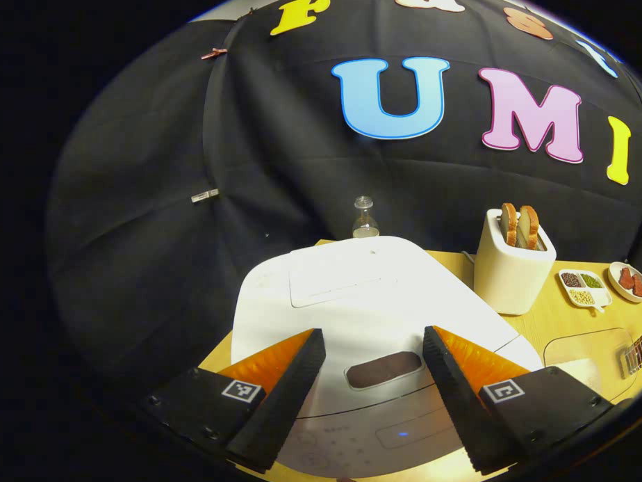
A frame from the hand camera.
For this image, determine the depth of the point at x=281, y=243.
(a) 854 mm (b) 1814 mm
a
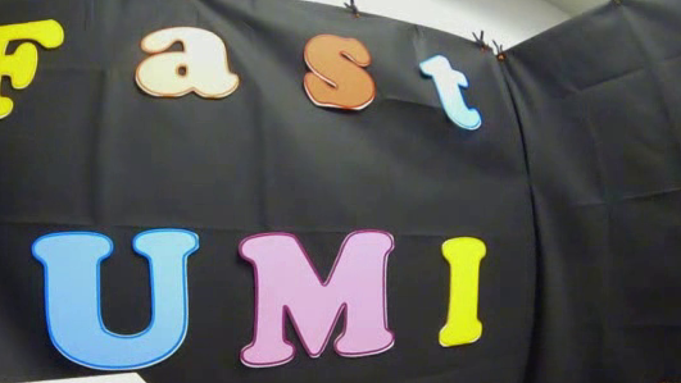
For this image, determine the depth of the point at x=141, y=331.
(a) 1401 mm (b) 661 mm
b
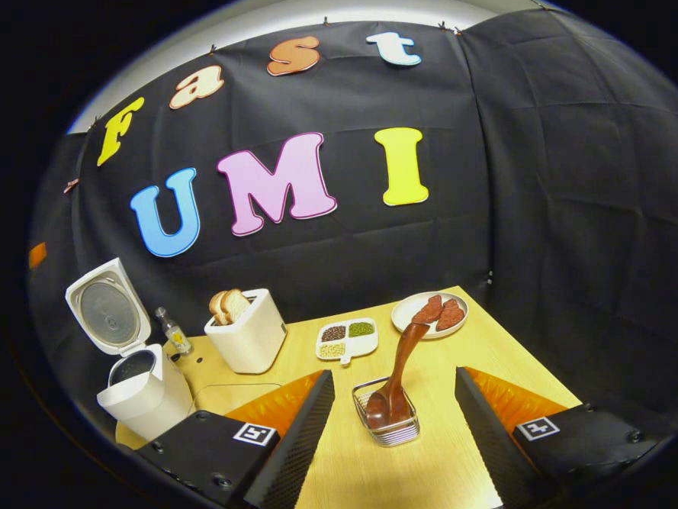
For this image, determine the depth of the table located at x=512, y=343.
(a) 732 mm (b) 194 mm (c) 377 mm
c
